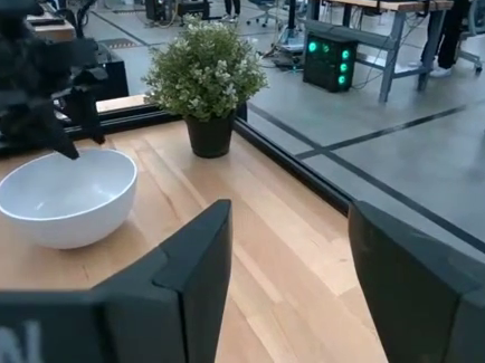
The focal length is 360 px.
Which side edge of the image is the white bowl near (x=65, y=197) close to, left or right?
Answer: left
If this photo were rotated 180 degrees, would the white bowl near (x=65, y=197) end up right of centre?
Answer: yes
